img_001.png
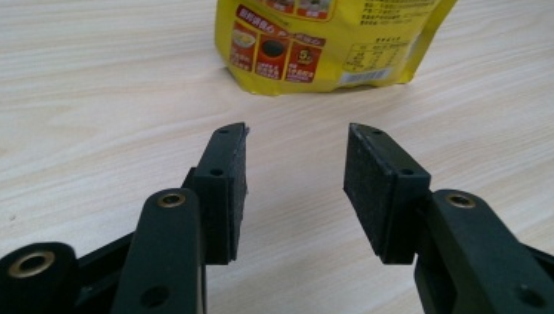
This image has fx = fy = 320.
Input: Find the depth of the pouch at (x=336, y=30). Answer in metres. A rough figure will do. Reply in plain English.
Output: 0.16 meters from the camera.
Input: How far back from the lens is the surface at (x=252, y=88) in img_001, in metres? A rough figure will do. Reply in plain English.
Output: I'd estimate 0.20 meters.
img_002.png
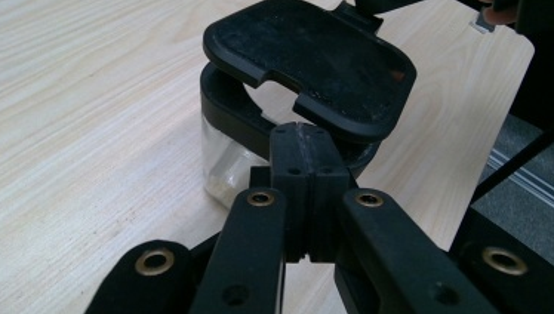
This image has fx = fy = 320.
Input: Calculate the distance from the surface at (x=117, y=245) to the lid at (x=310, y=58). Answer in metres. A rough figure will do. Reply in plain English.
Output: I get 0.13 meters.
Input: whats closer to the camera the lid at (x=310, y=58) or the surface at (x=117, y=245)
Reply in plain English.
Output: That would be the lid at (x=310, y=58).
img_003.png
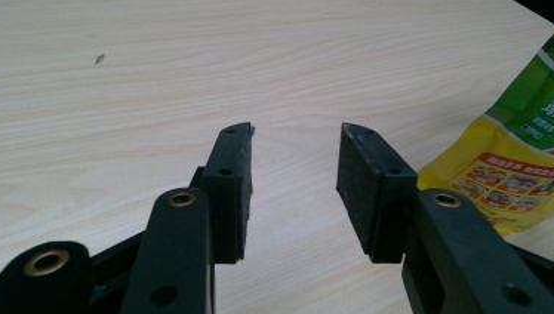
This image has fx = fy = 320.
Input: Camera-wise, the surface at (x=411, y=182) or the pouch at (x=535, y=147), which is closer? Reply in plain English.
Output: The surface at (x=411, y=182) is closer to the camera.
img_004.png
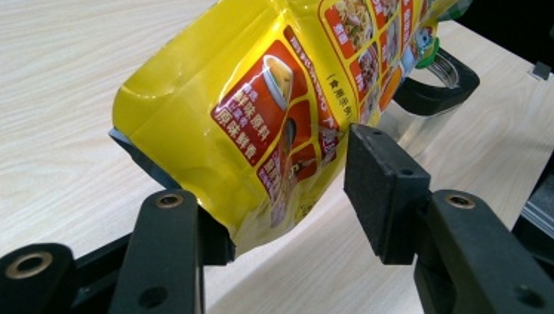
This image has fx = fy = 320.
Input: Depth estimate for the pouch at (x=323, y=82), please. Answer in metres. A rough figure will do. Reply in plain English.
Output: Maybe 0.10 meters.
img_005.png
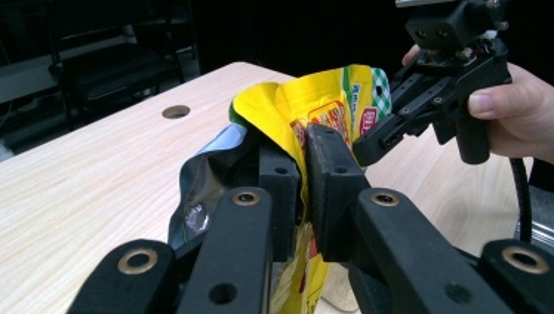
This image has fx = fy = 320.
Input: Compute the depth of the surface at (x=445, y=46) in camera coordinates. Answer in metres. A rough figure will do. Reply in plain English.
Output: Its depth is about 0.24 meters.
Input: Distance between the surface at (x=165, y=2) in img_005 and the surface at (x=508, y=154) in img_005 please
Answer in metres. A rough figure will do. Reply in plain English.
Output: Close to 1.29 meters.
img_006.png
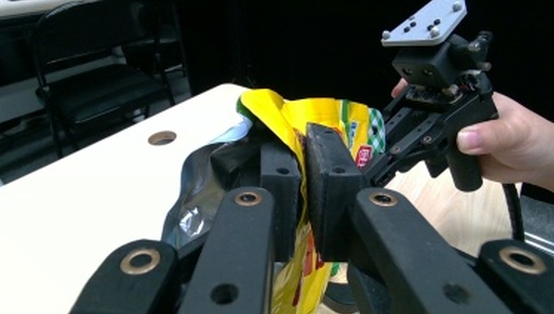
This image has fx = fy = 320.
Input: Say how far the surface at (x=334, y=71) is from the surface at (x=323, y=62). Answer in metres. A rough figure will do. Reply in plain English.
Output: About 0.06 meters.
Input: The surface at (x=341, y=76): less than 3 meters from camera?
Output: Yes.
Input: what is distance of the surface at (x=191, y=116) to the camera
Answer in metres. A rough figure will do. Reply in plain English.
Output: The camera is 0.63 meters from the surface at (x=191, y=116).
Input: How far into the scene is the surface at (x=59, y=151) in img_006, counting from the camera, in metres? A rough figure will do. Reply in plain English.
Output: Roughly 1.25 meters.
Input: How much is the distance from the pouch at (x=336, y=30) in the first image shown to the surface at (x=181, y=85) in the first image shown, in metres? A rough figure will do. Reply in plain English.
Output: Somewhere around 0.10 meters.
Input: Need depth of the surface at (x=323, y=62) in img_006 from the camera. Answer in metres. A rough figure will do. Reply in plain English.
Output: It's 1.37 meters away.
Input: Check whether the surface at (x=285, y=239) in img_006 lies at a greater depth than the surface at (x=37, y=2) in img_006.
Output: No.
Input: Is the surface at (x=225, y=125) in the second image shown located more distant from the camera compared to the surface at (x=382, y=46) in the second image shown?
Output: No.
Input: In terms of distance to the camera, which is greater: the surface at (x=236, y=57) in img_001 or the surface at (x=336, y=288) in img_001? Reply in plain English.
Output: The surface at (x=236, y=57) in img_001 lies farther out.
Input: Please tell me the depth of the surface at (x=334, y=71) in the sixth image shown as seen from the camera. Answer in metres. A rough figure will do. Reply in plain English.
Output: 1.36 meters.
